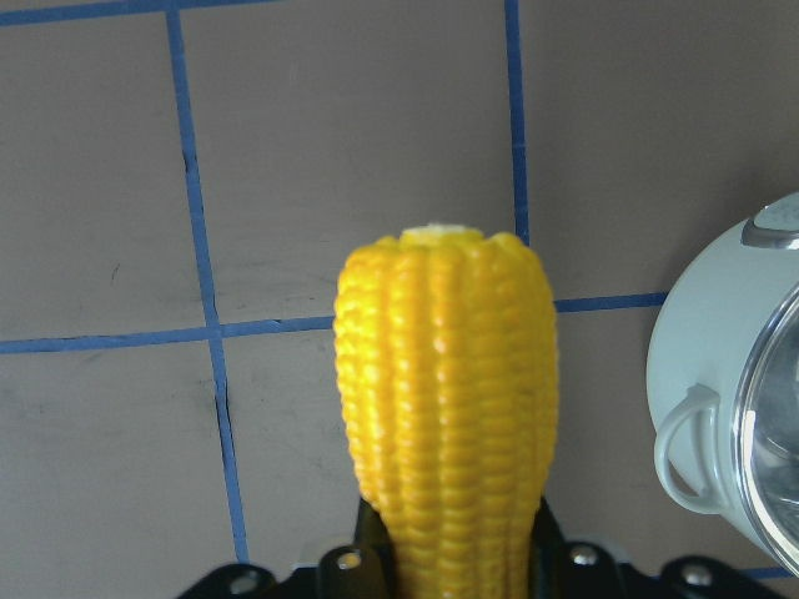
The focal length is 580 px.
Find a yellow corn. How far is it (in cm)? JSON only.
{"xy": [445, 321], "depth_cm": 11.4}
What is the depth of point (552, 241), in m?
0.431
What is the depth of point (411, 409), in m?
0.118
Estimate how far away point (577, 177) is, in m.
0.424
